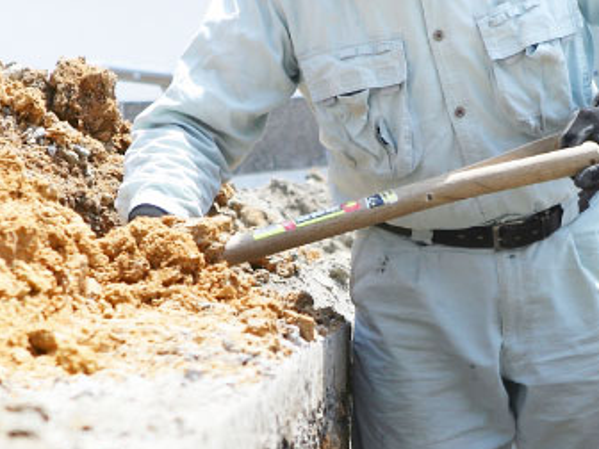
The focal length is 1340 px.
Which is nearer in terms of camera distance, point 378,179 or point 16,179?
point 16,179

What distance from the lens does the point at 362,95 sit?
128 inches

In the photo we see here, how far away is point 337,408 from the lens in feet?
10.6

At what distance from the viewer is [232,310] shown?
2.84m

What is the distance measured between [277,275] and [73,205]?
592mm

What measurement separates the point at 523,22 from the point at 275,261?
0.92 metres

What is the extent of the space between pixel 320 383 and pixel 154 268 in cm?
44

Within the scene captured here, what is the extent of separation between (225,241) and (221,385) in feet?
2.60

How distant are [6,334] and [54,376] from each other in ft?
0.42

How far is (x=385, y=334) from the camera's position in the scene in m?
3.33

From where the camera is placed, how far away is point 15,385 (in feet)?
6.99

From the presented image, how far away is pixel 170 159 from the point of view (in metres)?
3.14

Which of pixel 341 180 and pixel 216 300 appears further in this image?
pixel 341 180

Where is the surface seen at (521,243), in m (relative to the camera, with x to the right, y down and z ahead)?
(0.54, 0.05, 3.23)

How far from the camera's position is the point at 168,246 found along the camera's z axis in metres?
2.88

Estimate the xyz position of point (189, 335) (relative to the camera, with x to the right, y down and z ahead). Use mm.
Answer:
(-207, 211, 2583)

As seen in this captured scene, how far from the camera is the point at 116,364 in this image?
7.67 ft

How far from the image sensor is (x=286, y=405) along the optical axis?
2.55 metres

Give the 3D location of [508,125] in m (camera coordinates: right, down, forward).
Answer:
(0.52, -0.25, 3.31)

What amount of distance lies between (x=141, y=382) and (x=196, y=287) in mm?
660
